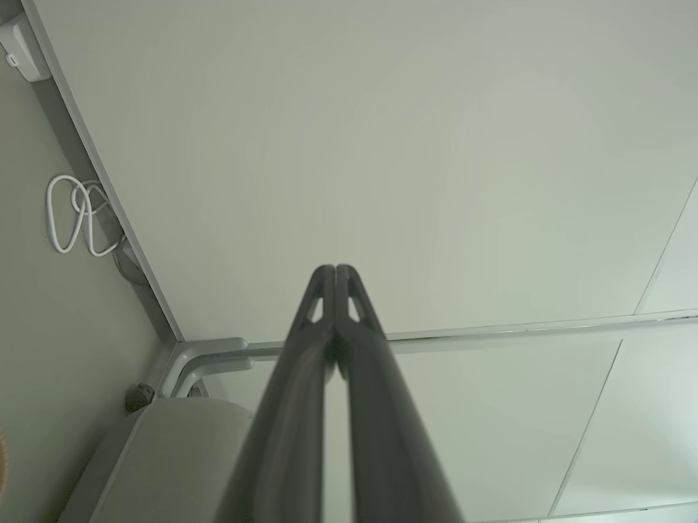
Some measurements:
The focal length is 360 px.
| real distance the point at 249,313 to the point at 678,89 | 98 centimeters |
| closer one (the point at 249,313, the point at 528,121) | the point at 528,121 |
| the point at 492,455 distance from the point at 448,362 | 53 centimeters |
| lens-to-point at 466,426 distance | 116 centimeters |
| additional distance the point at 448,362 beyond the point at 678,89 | 39 centimeters |
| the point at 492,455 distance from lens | 125 centimeters |
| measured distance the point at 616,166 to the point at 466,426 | 87 centimeters |
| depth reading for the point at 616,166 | 68 centimeters |
